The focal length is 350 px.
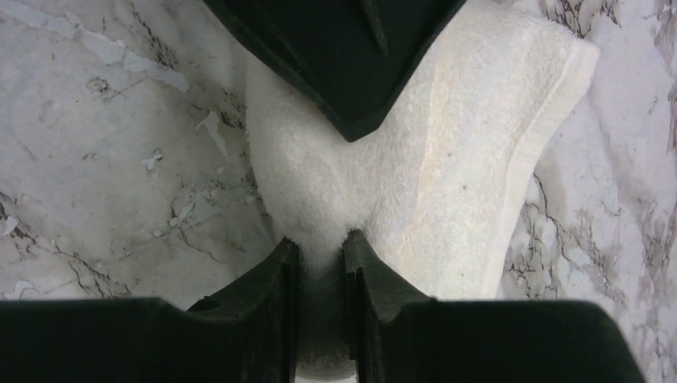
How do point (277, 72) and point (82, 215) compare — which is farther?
point (82, 215)

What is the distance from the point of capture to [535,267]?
0.23 meters

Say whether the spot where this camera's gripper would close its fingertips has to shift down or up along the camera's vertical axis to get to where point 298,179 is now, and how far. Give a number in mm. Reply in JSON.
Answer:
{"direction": "up", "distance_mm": 23}

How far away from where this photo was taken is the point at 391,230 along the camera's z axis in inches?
5.68

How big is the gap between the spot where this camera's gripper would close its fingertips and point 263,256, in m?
0.03

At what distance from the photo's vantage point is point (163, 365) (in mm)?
33

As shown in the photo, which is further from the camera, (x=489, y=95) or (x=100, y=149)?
(x=489, y=95)

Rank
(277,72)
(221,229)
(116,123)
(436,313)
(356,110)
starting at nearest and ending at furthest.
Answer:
(436,313) < (277,72) < (356,110) < (116,123) < (221,229)

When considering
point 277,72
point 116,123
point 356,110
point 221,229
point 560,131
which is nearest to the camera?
point 277,72

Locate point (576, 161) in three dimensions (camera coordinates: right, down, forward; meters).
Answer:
(0.155, -0.021, 0.225)

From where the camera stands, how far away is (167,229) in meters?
0.14

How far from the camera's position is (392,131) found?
0.429 ft

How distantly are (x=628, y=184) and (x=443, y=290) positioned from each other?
185 mm

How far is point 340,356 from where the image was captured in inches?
5.06

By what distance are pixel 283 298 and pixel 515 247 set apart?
0.622 ft

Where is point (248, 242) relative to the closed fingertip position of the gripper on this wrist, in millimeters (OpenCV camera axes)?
(-34, 4, 5)

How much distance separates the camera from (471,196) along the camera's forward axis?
0.566ft

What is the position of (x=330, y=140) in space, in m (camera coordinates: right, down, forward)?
(-0.004, -0.019, 0.126)

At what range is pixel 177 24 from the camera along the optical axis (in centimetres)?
12.4

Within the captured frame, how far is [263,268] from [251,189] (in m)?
0.06

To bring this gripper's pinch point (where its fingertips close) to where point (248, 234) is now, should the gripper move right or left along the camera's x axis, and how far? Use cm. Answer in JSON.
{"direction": "left", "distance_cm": 3.4}

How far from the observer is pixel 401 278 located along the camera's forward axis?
9.0 centimetres

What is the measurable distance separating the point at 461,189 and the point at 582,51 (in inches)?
3.22

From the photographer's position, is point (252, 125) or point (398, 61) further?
point (252, 125)

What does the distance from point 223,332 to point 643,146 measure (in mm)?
316

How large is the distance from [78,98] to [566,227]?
0.28m

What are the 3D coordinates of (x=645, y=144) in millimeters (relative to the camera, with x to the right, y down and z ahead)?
(222, -36, 250)
